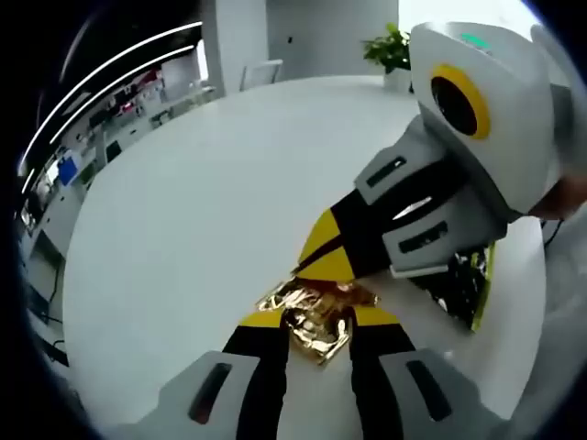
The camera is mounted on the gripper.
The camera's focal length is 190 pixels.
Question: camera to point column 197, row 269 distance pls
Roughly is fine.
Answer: Somewhere near 15cm.

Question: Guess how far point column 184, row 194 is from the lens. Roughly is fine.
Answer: 22cm from the camera.

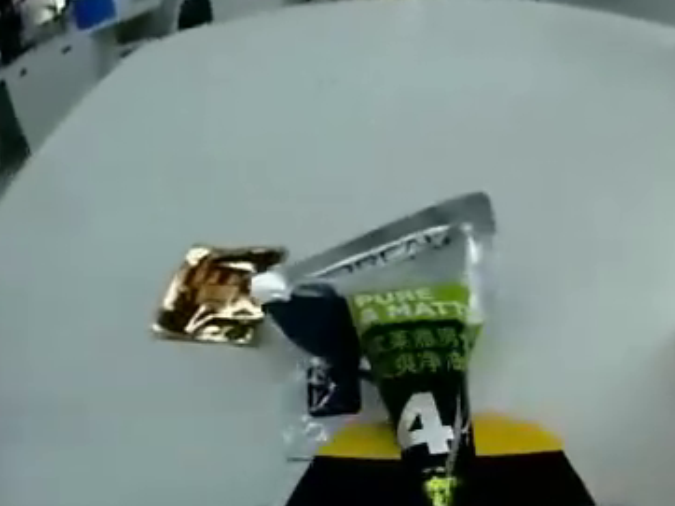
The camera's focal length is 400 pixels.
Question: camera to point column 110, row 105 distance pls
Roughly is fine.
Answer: Somewhere near 48cm.

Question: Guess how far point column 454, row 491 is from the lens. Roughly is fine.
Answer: 7cm from the camera.

